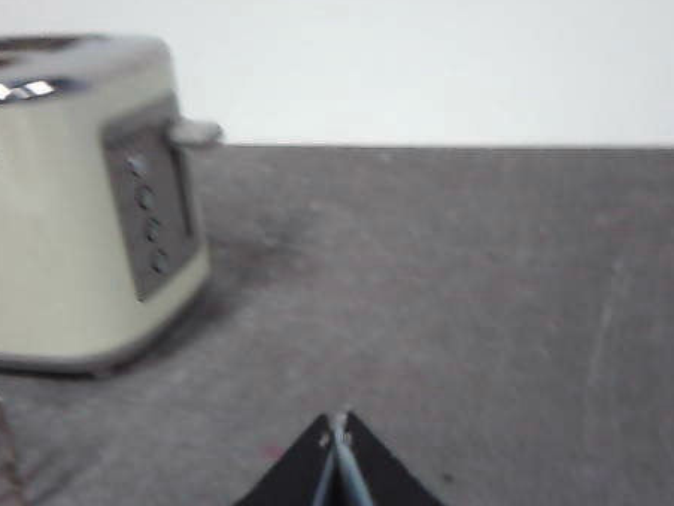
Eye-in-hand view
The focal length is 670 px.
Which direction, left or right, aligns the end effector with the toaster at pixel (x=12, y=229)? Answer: left
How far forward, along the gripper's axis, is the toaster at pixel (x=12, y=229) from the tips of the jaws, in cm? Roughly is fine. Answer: 24
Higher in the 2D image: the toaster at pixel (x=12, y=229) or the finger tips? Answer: the toaster at pixel (x=12, y=229)
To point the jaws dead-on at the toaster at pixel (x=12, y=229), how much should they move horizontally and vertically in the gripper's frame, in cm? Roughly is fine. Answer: 17 to the left, then 2 down
